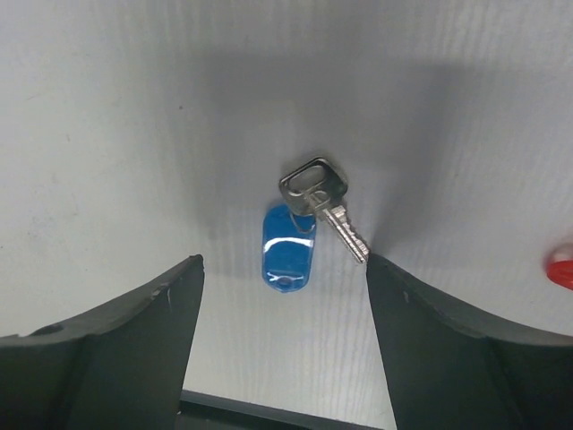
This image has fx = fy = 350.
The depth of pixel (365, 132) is 12.1 cm.
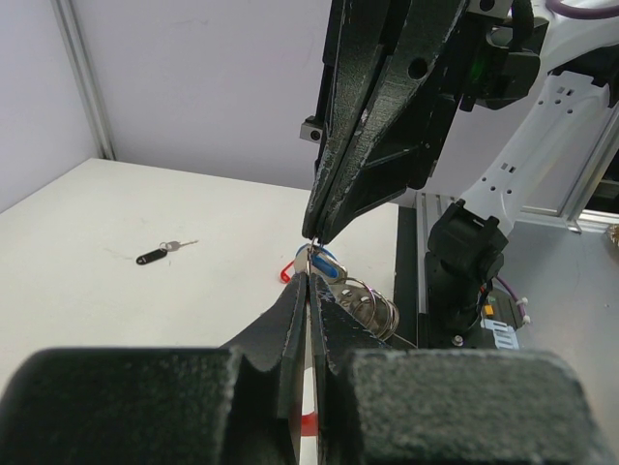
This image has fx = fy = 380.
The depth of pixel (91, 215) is 67.9 cm.
